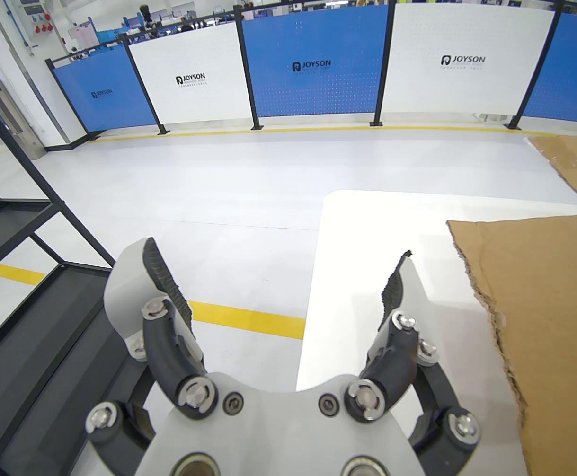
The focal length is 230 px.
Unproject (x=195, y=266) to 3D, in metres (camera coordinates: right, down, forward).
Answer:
(-0.543, 0.165, 1.300)

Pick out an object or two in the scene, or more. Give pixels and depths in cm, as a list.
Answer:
- pale floor (198, 180): 200.2 cm

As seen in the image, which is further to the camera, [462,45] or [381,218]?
[462,45]

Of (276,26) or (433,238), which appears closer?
(433,238)

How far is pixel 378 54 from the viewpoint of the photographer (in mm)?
2154

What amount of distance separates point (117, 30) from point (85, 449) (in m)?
6.059

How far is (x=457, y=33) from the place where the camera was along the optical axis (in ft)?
6.314

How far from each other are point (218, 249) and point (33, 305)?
859mm

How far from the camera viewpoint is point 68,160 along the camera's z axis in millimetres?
2785

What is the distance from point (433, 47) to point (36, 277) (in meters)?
3.666

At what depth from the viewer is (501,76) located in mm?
2045

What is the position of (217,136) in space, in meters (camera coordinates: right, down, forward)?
(-0.861, -1.224, 2.712)

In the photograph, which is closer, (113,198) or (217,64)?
(113,198)

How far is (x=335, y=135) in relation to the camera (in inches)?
94.98

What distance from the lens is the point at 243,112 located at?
9.001 feet

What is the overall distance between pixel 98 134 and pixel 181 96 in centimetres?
173.7

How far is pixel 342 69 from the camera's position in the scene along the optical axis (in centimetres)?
229.1

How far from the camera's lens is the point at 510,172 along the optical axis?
1.692 m
